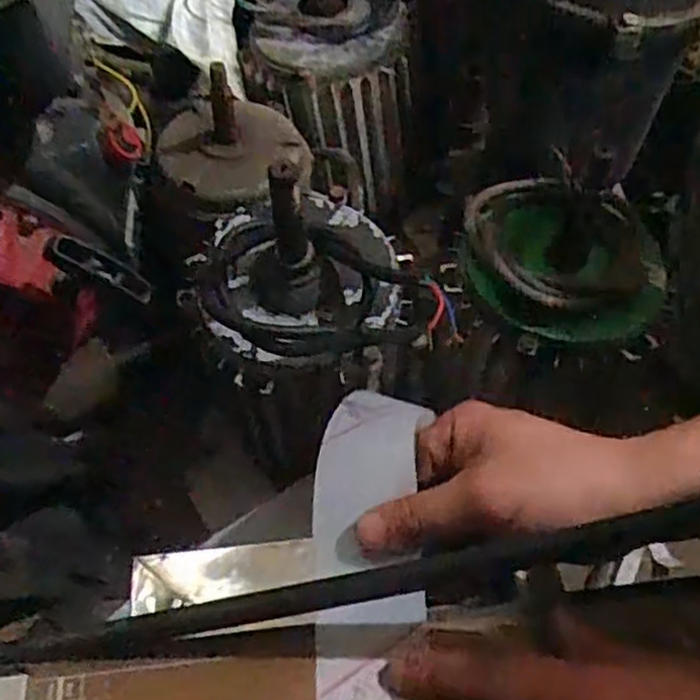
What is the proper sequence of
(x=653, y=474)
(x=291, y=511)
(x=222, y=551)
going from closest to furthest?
(x=653, y=474) < (x=222, y=551) < (x=291, y=511)

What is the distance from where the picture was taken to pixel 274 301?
1.489ft

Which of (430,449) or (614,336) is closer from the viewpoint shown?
(430,449)

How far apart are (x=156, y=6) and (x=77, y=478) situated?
14.58 inches

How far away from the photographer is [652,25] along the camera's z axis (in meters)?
0.46

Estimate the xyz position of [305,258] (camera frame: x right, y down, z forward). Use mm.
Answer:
(-26, -55, 442)

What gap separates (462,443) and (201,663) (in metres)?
0.15

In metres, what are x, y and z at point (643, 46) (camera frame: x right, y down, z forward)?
(0.184, -0.190, 0.463)

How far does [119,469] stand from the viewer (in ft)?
1.85

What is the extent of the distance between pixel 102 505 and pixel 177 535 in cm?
6.0

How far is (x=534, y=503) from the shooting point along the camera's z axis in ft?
0.99

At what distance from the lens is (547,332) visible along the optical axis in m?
0.45

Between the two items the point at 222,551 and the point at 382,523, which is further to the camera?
the point at 222,551

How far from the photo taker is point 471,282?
467mm

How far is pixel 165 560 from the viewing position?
0.40 m

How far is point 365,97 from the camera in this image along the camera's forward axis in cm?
61.4

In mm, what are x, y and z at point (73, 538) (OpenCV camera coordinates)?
(-200, 137, 536)

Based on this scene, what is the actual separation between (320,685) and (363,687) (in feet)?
0.06

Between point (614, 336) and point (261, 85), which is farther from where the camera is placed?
point (261, 85)

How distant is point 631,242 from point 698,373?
186 mm

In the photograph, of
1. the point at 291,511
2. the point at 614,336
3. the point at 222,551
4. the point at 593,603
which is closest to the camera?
the point at 593,603

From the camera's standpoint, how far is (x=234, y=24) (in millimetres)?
639

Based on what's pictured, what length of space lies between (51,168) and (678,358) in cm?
49.0
